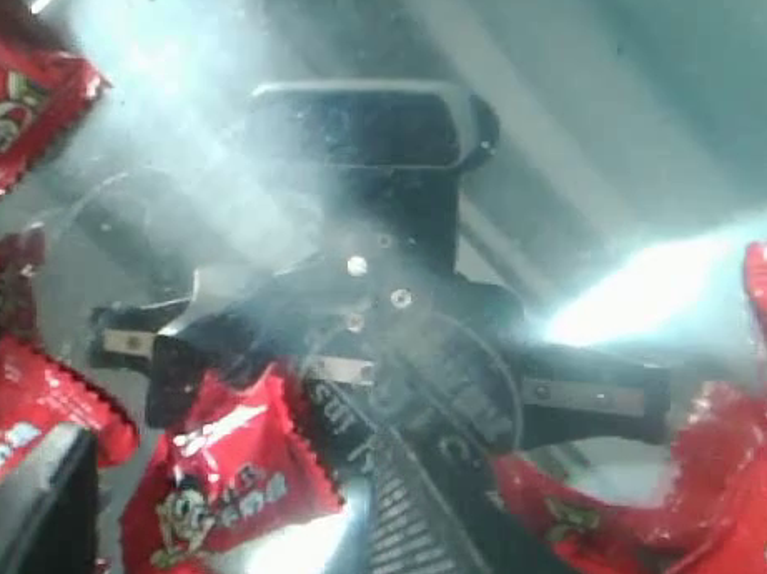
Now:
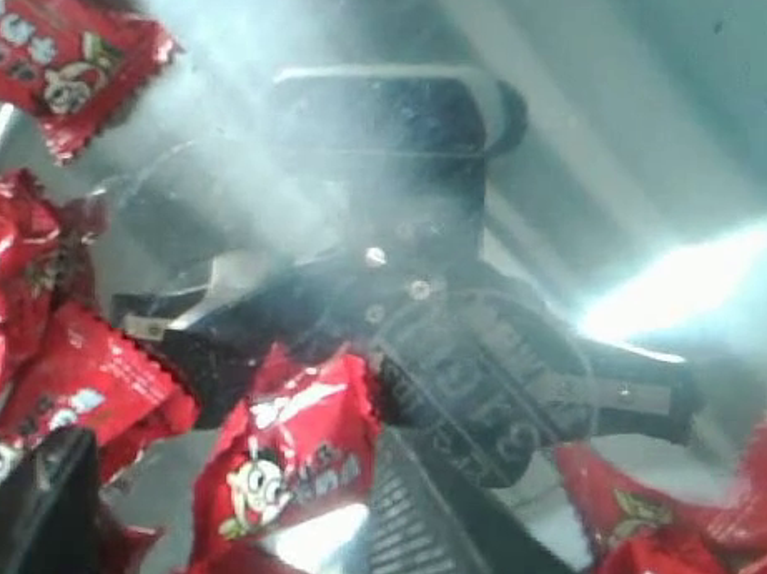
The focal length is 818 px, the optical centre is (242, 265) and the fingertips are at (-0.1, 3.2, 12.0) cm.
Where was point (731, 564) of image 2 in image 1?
[657, 566]
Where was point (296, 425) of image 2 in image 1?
[219, 449]
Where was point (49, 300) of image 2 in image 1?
out of view
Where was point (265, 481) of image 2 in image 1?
[189, 509]
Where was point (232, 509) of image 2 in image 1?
[160, 539]
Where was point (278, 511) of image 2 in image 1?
[204, 537]
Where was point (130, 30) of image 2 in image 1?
[56, 69]
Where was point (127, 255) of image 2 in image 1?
[68, 285]
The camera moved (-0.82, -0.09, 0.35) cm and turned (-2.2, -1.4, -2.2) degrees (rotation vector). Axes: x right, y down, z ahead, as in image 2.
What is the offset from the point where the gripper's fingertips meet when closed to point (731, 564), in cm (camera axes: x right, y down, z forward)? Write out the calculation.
Same point in image 1: (657, 566)
Lens distortion: small
With the camera's turn undone = (657, 566) rotated by (2.2, 1.4, 2.2) degrees = (665, 550)
Shift in x = 665 − 731 = -66 px
Pixels from centre = 665 − 242 = 423 px
Depth = (focal length × move right − pixels from centre × move ahead) ÷ shift = (818 × (-0.82) − 423 × 0.35) ÷ (-66) = (-670.76 − 148.05) ÷ (-66) = -818.81 ÷ (-66) = 12.4 cm
Right of the camera = (x − centre x) × depth ÷ focal length = (731 − 242) × 12.4 ÷ 818 = 7.4 cm
Down from the camera = (y − centre y) × depth ÷ focal length = (564 − 265) × 12.4 ÷ 818 = 4.5 cm
From the fingertips = (right, down, depth) − fingertips = (7.4, 4.5, 12.4) − (-0.1, 3.2, 12.0) = (7.5, 1.3, 0.4) cm
If I closed now, would that point be between the fingertips? no
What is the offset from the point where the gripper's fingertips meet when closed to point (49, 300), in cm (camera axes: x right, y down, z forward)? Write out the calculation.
Same point in image 1: out of view, so can't triangulate
Depth by eye ≈ 14.2 cm
Right of the camera = (x − centre x) × depth ÷ focal length = (49 − 242) × 14.2 ÷ 818 = -3.4 cm
Down from the camera = (y − centre y) × depth ÷ focal length = (300 − 265) × 14.2 ÷ 818 = 0.6 cm
From the fingertips = (right, down, depth) − fingertips = (-3.4, 0.6, 14.2) − (-0.1, 3.2, 12.0) = (-3.3, -2.6, 2.2) cm
If I closed now, would that point be between the fingertips? no
